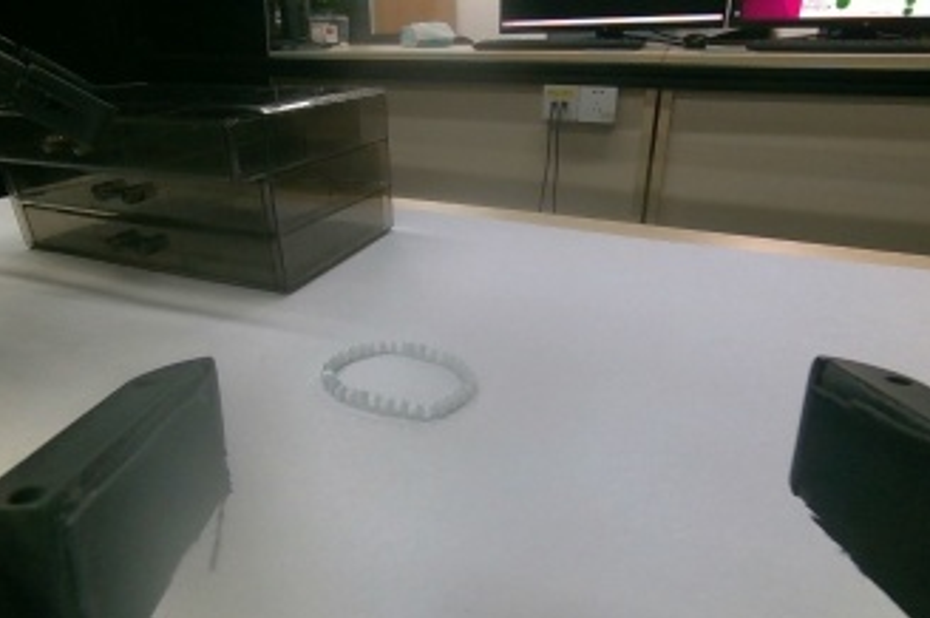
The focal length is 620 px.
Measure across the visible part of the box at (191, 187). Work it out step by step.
Real size ≈ 26.1 cm
Opposite edges: (8, 185), (388, 190)
Apparent size = sqrt((388 - 8)^2 + (190 - 185)^2) = 380 px
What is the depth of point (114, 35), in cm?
138.8
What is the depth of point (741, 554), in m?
0.185
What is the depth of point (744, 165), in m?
1.348
